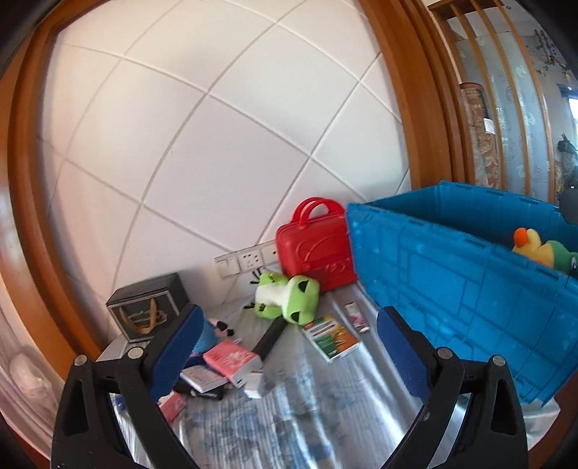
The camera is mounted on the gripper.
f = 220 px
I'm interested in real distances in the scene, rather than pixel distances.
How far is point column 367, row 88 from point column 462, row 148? About 572mm
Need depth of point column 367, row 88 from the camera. About 711mm
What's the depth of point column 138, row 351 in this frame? About 66mm
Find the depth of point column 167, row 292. About 582mm
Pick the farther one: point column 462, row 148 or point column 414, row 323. Point column 462, row 148
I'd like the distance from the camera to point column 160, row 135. About 565mm
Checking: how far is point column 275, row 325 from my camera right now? About 578mm
